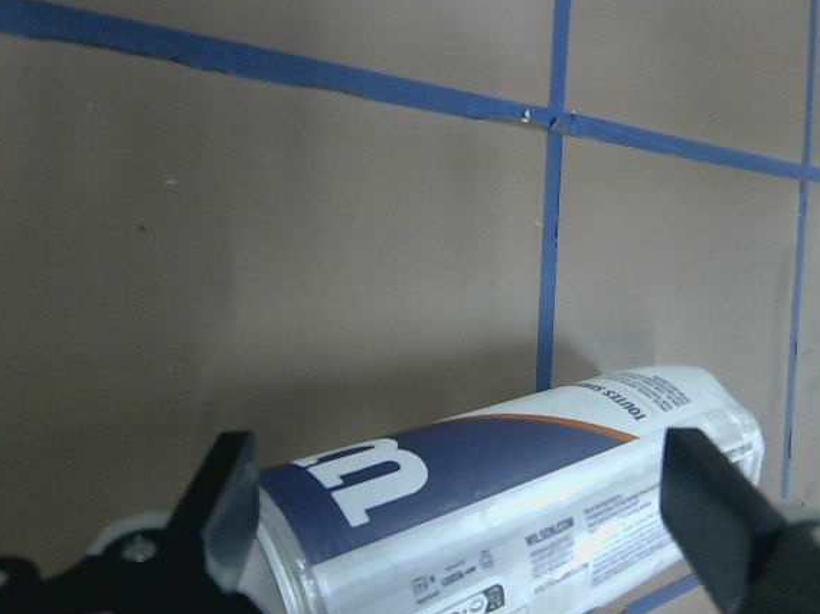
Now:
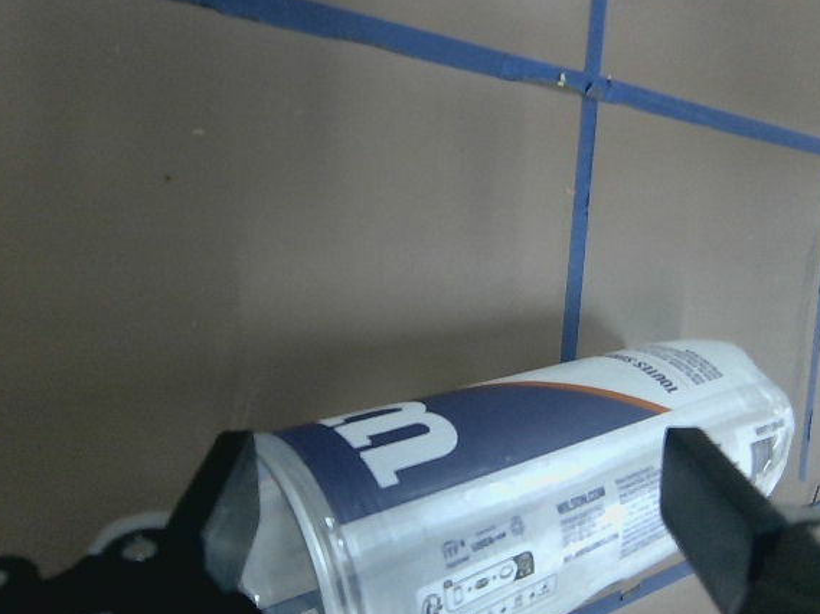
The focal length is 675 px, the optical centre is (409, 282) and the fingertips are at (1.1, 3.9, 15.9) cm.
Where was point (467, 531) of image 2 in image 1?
[437, 567]
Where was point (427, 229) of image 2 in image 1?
[400, 266]
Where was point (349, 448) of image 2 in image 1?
[321, 489]
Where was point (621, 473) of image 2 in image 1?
[590, 502]
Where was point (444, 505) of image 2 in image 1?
[414, 541]
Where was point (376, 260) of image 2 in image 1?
[351, 298]
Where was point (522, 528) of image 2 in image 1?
[491, 561]
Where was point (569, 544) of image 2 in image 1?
[539, 575]
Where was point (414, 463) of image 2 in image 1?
[384, 501]
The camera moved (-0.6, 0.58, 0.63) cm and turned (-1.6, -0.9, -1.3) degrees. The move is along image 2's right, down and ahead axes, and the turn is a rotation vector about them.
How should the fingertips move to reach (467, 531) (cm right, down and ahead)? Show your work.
In image 1: (437, 567)
Lens distortion: small
Corrected for the turn = (437, 567) rotated by (1.6, 0.9, 1.3) degrees = (441, 546)
Disparity in x = 441 − 467 = -26 px
Pixels from centre = 441 − 409 = 32 px
Depth = (focal length × move right − pixels from centre × move ahead) / disparity = (675 × (-0.6) − 32 × 0.63) / (-26) = (-405 − 20.16) / (-26) = -425.16 / (-26) = 16.4 cm
Right of the camera = (x − centre x) × depth / focal length = (467 − 409) × 16.4 / 675 = 1.4 cm
Down from the camera = (y − centre y) × depth / focal length = (531 − 282) × 16.4 / 675 = 6.0 cm
From the fingertips = (right, down, depth) − fingertips = (1.4, 6.0, 16.4) − (1.1, 3.9, 15.9) = (0.3, 2.1, 0.5) cm
Between the fingers? no
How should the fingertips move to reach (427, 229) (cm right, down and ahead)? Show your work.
In image 1: (400, 266)
Lens distortion: small
Corrected for the turn = (400, 266) rotated by (1.6, 0.9, 1.3) degrees = (411, 247)
Disparity in y = 247 − 229 = 18 px
Pixels from centre = 247 − 282 = -35 px
Depth = (focal length × move down − pixels from centre × move ahead) / disparity = (675 × 0.58 − (-35) × 0.63) / 18 = (391.5 − (-22.05)) / 18 = 413.55 / 18 = 23.0 cm
Right of the camera = (x − centre x) × depth / focal length = (427 − 409) × 23.0 / 675 = 0.6 cm
Down from the camera = (y − centre y) × depth / focal length = (229 − 282) × 23.0 / 675 = -1.8 cm
From the fingertips = (right, down, depth) − fingertips = (0.6, -1.8, 23.0) − (1.1, 3.9, 15.9) = (-0.5, -5.7, 7.1) cm
Between the fingers? no
